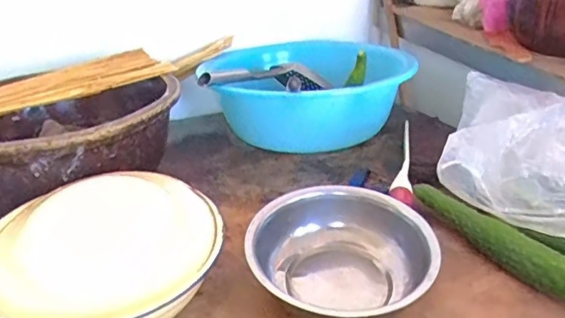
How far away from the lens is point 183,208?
23.39 inches

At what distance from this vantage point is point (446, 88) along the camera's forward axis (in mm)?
1118

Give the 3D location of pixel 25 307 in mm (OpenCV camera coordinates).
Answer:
(-230, 133, 481)

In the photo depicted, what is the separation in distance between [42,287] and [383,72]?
0.733m

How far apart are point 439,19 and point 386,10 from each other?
0.195 metres

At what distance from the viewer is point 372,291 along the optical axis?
58.7cm

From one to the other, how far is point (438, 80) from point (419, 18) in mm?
134

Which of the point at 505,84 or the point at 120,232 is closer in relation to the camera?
the point at 120,232

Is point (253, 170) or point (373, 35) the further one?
point (373, 35)

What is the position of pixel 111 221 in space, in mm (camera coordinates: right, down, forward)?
(-183, 67, 573)

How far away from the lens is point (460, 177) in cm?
61.3

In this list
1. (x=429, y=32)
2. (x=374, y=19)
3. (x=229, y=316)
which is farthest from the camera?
(x=374, y=19)

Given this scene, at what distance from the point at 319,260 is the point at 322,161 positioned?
25.0 cm

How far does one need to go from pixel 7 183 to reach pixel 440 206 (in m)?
0.529

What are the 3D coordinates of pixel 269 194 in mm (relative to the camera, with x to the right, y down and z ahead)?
(-18, 51, 768)

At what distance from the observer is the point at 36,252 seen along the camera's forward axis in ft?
1.762

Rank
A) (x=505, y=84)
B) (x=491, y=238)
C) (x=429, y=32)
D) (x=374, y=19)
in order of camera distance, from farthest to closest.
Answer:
(x=374, y=19)
(x=429, y=32)
(x=505, y=84)
(x=491, y=238)

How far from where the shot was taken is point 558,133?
698 mm

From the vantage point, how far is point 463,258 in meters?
0.628

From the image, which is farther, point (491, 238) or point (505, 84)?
point (505, 84)

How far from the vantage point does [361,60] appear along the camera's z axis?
78.9 centimetres

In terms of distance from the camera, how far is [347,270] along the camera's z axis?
24.29 inches

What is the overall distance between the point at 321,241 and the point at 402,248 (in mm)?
99
